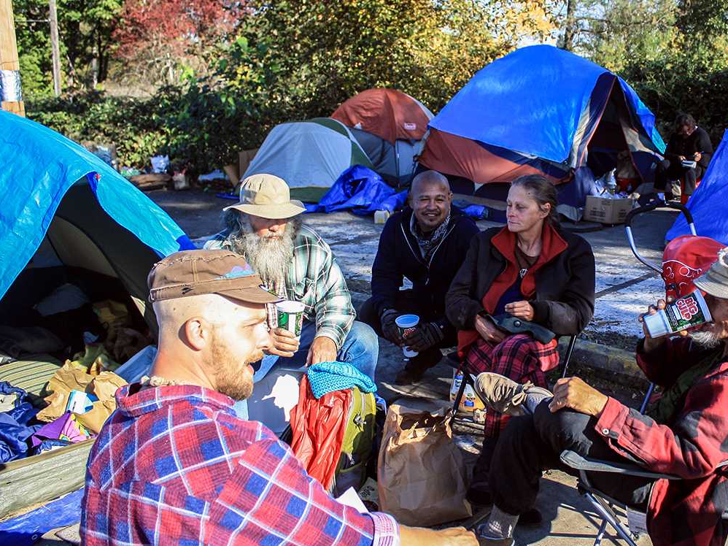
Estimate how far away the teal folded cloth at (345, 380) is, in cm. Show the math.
Endpoints: (308, 383), (372, 380)
Physical size ≈ 28.7 cm
Apparent size = sqrt((372 - 308)^2 + (383 - 380)^2) = 64 px
Focal length ≈ 700 px
Distance from the camera = focal length * physical size / apparent size = 700 * 28.7 / 64 = 313.9 cm
